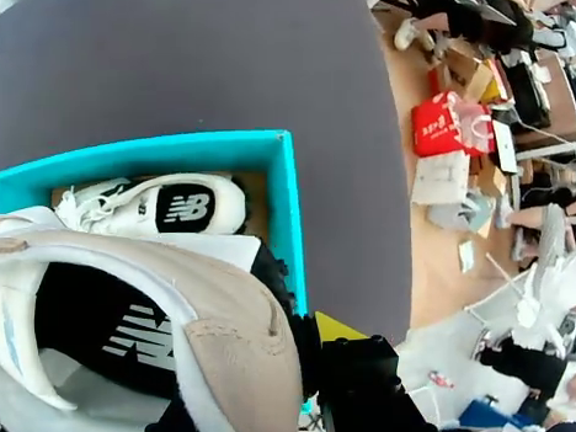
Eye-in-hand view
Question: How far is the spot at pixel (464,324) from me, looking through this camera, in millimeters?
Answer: 1377

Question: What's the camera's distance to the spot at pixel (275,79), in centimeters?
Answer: 36.5

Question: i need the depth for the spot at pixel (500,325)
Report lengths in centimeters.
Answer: 149.0

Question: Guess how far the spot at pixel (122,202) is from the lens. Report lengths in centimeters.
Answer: 22.9

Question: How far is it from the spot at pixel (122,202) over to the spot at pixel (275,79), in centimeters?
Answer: 28.3

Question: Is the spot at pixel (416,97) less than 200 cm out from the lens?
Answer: Yes.

